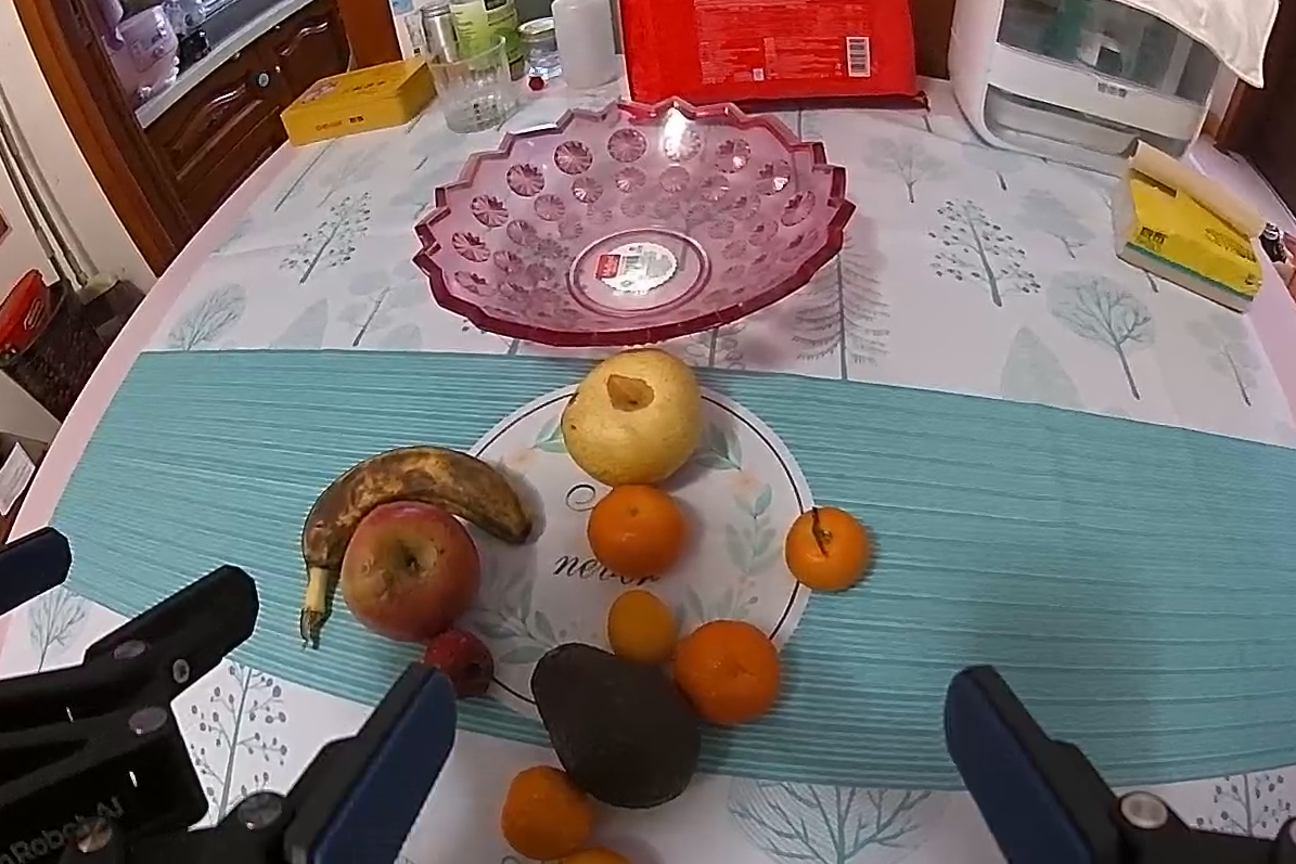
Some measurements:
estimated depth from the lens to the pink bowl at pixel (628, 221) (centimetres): 46.7
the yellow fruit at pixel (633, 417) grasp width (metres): 0.068
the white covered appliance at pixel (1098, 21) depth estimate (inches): 15.6
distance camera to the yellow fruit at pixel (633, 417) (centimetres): 30.7
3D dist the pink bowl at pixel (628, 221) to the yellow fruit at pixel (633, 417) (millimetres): 232
